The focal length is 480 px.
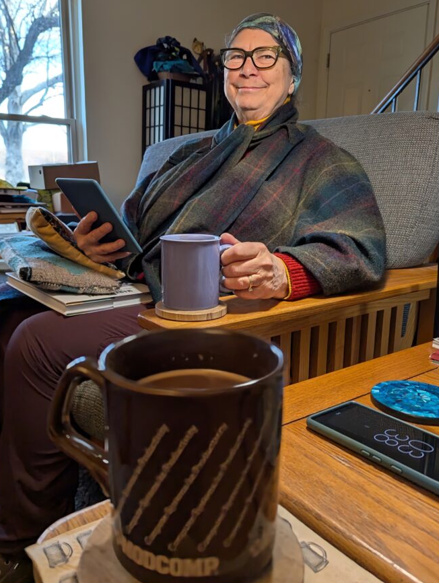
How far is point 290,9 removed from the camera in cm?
395

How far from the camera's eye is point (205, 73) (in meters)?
3.35

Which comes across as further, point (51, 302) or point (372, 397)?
point (51, 302)

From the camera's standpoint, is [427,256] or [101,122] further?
[101,122]

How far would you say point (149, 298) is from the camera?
104 cm

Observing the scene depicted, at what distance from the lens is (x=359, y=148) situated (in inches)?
48.1

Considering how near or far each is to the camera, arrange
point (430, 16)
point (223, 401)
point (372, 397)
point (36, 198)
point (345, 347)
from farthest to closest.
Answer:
1. point (430, 16)
2. point (36, 198)
3. point (345, 347)
4. point (372, 397)
5. point (223, 401)

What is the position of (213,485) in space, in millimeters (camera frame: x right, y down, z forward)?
(-3, 94, 234)

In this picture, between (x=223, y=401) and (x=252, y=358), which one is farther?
(x=252, y=358)

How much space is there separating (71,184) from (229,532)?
0.83 metres

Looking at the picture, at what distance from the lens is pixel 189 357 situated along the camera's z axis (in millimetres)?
291

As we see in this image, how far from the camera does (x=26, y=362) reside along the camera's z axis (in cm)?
84

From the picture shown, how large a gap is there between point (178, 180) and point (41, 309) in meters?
0.44

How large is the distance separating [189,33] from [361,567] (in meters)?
3.71

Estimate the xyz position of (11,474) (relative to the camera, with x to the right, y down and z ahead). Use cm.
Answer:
(-35, 31, 81)

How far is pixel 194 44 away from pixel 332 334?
3130 mm

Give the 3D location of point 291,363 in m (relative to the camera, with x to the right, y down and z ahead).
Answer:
(0.13, 0.13, 0.90)

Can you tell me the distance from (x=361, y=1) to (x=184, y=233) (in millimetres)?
3755

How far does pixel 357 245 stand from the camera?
3.06 ft

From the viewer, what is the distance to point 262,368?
268 mm

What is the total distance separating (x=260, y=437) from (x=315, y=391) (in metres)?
0.38

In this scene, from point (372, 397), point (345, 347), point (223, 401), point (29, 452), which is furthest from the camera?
point (345, 347)

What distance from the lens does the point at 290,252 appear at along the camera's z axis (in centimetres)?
90
